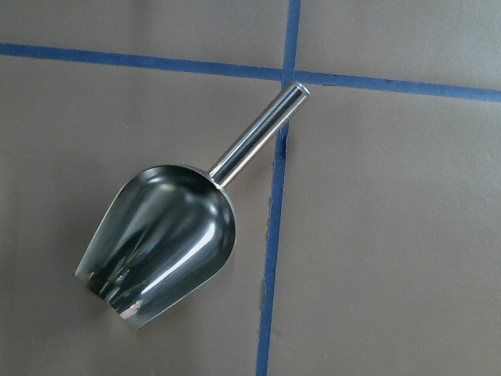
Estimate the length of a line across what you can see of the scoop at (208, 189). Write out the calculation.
True span ≈ 23.5 cm
Edge pixels: (101, 297), (307, 91)
Apparent span = √((307 − 101)² + (297 − 91)²) = 291 px
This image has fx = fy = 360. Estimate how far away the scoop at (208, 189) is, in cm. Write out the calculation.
Depth = focal length × true span ÷ apparent span = 360 × 23.5 ÷ 291 = 29.1 cm
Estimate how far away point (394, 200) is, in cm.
32.0
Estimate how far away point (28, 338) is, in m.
0.313
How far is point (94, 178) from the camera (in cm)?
31.1
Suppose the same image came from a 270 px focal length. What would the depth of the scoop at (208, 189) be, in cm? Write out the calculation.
Depth = focal length × true span ÷ apparent span = 270 × 23.5 ÷ 291 = 21.8 cm
